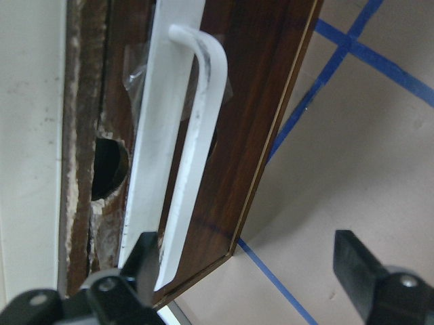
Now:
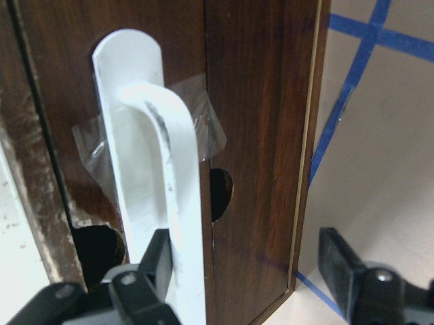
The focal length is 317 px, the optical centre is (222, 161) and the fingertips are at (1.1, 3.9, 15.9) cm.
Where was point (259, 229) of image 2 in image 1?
[223, 188]
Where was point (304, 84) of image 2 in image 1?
[286, 71]
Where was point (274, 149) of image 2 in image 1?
[252, 121]
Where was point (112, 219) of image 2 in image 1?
[127, 139]
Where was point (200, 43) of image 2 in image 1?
[228, 9]
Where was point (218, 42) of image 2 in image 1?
[239, 13]
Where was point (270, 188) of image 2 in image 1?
[241, 154]
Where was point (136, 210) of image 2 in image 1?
[150, 136]
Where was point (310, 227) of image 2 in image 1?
[260, 199]
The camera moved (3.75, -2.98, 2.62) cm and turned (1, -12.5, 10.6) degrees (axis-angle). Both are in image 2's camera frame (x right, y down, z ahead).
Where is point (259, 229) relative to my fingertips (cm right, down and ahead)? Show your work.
In image 1: (223, 188)
Lens distortion: small
Without the rotation = (223, 188) rotated by (-1, 12.5, -10.6) degrees = (299, 187)
Parallax in y = 187 - 229 = -42 px
Pixels from centre = 187 - 161 = 26 px
Depth = (focal length · move down - pixels from centre · move ahead) / parallax = (317 · (-2.98) - 26 · 2.62) / (-42) = (-944.66 - 68.12) / (-42) = -1012.78 / (-42) = 24.1 cm
Right of the camera = (x - centre x) · depth / focal length = (259 - 222) · 24.1 / 317 = 2.8 cm
Down from the camera = (y - centre y) · depth / focal length = (229 - 161) · 24.1 / 317 = 5.2 cm
From the fingertips = (right, down, depth) - fingertips = (2.8, 5.2, 24.1) - (1.1, 3.9, 15.9) = (1.7, 1.3, 8.2) cm
Between the fingers? no
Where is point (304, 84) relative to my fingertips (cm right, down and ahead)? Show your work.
In image 1: (286, 71)
Lens distortion: small
Without the rotation = (286, 71) rotated by (-1, 12.5, -10.6) degrees = (343, 54)
Parallax in x = 343 - 304 = 39 px
Pixels from centre = 343 - 222 = 121 px
Depth = (focal length · move right - pixels from centre · move ahead) / parallax = (317 · 3.75 - 121 · 2.62) / 39 = (1188.75 - 317.02) / 39 = 871.73 / 39 = 22.4 cm
Right of the camera = (x - centre x) · depth / focal length = (304 - 222) · 22.4 / 317 = 5.8 cm
Down from the camera = (y - centre y) · depth / focal length = (84 - 161) · 22.4 / 317 = -5.4 cm
From the fingertips = (right, down, depth) - fingertips = (5.8, -5.4, 22.4) - (1.1, 3.9, 15.9) = (4.7, -9.3, 6.5) cm
Between the fingers? no
